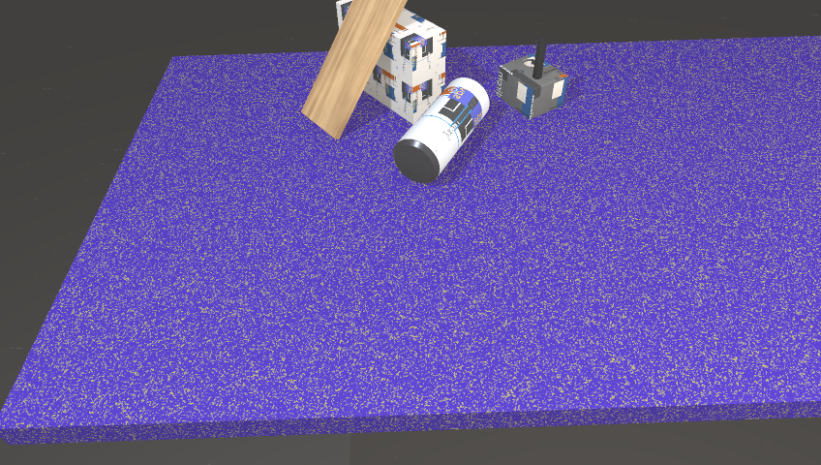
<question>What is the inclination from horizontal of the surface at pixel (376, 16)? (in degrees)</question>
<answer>~51°</answer>
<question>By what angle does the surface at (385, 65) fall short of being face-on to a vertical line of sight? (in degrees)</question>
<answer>~90°</answer>
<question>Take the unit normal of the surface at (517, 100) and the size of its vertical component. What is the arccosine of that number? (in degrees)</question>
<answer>~90°</answer>
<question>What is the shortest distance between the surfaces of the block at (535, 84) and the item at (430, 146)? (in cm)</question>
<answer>~4 cm</answer>
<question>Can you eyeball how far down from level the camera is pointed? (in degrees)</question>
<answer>~46°</answer>
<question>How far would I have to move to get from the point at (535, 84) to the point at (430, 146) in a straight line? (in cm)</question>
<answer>~17 cm</answer>
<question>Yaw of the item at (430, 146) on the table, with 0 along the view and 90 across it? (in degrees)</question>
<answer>~30°</answer>
